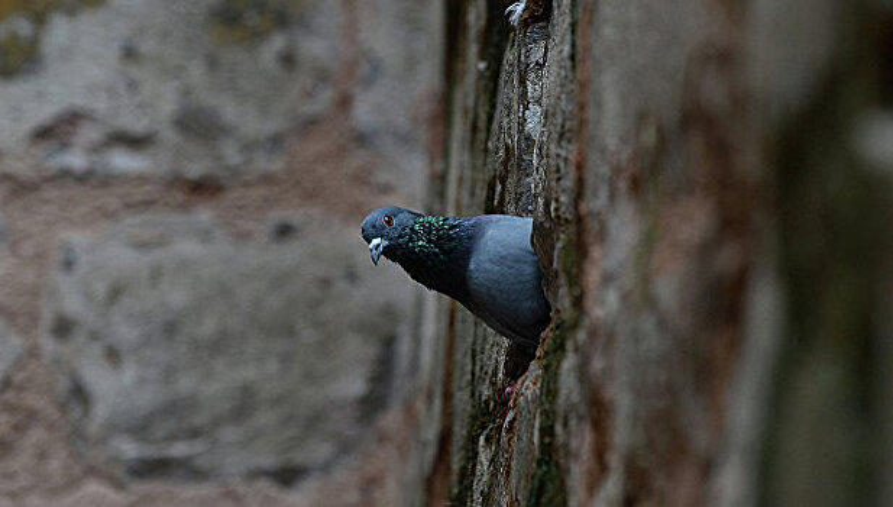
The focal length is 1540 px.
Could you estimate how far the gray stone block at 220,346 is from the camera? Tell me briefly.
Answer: It's about 1.67 metres away.
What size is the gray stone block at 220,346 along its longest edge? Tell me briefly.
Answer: I'd put the gray stone block at 220,346 at 0.38 metres.
